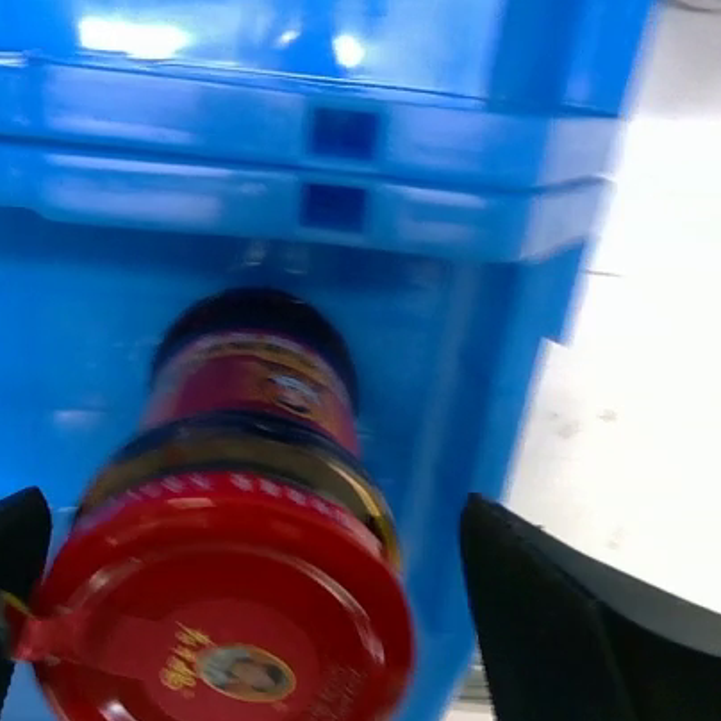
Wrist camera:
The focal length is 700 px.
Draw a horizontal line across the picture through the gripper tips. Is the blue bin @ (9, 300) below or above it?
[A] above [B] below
A
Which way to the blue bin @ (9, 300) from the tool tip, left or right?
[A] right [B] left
B
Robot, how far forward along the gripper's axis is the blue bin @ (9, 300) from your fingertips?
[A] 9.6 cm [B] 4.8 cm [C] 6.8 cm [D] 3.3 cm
A
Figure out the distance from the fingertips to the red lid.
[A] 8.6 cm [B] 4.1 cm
B
